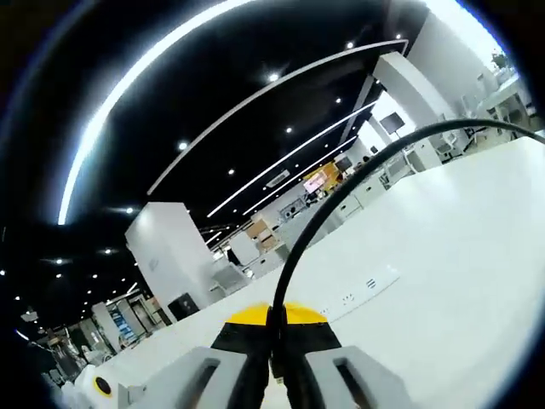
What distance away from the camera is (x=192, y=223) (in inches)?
126.70

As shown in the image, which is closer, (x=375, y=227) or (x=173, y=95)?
(x=375, y=227)

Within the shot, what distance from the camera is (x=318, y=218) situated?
8.8 cm

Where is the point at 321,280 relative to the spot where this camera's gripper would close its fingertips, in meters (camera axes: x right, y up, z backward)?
(0.095, -0.092, -0.256)

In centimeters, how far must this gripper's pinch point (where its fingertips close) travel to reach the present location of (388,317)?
13.6

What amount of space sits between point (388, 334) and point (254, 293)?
0.58m

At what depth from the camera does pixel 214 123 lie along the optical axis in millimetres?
2186

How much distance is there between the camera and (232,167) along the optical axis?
3.91m

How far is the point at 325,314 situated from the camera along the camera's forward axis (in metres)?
0.25

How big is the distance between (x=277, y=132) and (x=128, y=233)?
3.66 meters

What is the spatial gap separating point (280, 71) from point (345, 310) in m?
3.04

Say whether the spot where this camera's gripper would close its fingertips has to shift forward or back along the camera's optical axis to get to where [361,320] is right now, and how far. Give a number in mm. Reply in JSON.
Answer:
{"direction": "forward", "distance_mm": 53}

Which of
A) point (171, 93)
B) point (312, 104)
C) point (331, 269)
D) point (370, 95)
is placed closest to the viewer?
point (331, 269)

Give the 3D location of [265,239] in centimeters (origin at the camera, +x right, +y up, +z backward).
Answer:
(-15.9, -39.2, -298.5)

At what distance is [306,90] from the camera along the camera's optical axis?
9.163ft

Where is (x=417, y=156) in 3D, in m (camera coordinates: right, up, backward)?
(1.921, 0.808, -1.756)

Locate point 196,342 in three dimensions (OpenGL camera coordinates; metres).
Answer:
(-0.249, -0.399, -0.428)

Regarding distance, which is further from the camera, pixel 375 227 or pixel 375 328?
pixel 375 227

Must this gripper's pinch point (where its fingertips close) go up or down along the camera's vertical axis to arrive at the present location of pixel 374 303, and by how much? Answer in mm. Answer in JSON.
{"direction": "down", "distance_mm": 61}

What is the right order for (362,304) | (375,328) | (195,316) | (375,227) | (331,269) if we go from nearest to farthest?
(375,328)
(362,304)
(331,269)
(375,227)
(195,316)

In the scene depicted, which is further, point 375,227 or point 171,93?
point 171,93

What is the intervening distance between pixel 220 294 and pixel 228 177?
8.970ft

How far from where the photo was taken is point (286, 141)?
4.19 metres

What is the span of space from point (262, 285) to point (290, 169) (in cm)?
428.4

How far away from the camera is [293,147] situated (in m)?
4.68

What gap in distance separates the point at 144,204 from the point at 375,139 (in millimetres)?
5931

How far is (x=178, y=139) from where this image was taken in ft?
7.62
